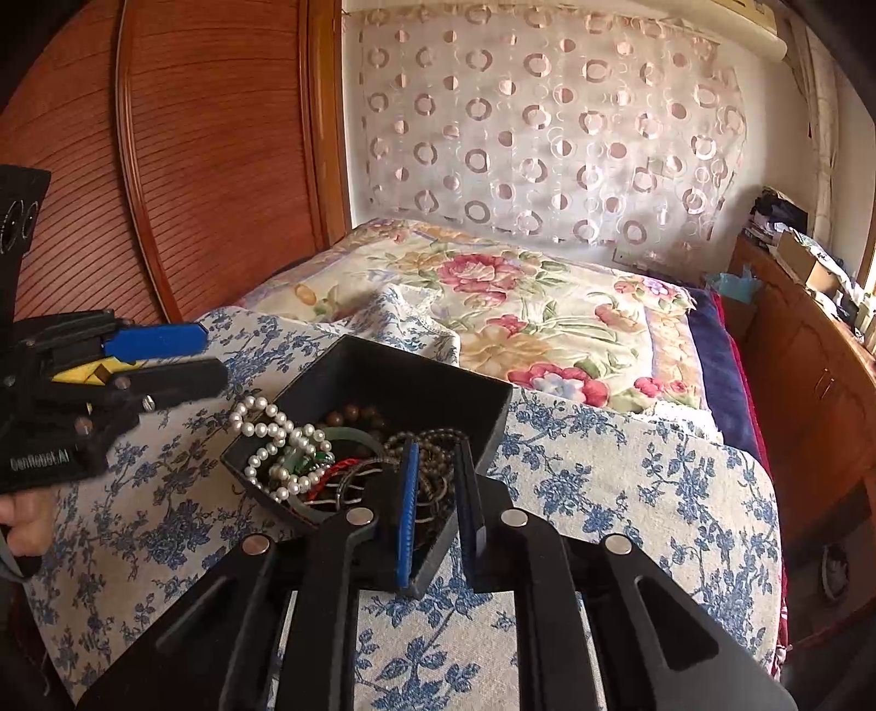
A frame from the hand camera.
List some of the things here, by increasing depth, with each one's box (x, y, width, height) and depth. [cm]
white pearl necklace: [229, 395, 106, 107]; 19.5 cm
green jade bangle: [281, 427, 104, 98]; 19.7 cm
black box: [221, 335, 291, 263]; 23.1 cm
floral blanket: [239, 219, 467, 194]; 81.1 cm

